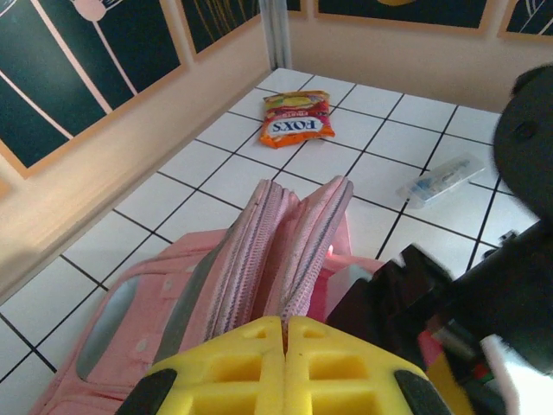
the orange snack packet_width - 0.118 meters
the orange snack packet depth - 0.600 meters
